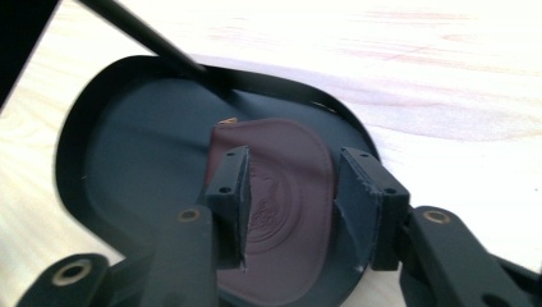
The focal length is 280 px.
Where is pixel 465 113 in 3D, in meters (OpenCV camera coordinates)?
(0.114, -0.024, 0.161)

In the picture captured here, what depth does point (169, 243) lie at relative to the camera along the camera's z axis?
62 mm

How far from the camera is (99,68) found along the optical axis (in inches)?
12.73

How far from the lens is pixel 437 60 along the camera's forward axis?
0.572ft

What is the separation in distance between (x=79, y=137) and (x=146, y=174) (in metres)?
0.10

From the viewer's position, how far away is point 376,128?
0.18 m

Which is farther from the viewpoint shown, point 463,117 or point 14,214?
point 14,214

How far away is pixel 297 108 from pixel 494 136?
118 millimetres

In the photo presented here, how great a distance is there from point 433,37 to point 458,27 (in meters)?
0.01

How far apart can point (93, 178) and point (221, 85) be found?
0.550 ft

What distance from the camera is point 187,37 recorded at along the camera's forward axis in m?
0.28

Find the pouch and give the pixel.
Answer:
(288,145)

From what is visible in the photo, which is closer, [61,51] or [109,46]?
[109,46]

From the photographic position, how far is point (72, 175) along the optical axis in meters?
0.26

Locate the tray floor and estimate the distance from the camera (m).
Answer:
(139, 140), 0.260 m

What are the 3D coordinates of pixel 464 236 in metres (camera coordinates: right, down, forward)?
(0.044, 0.019, 0.063)

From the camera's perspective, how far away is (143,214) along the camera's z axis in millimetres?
236

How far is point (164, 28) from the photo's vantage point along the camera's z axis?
0.29 meters

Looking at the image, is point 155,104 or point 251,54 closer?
point 251,54
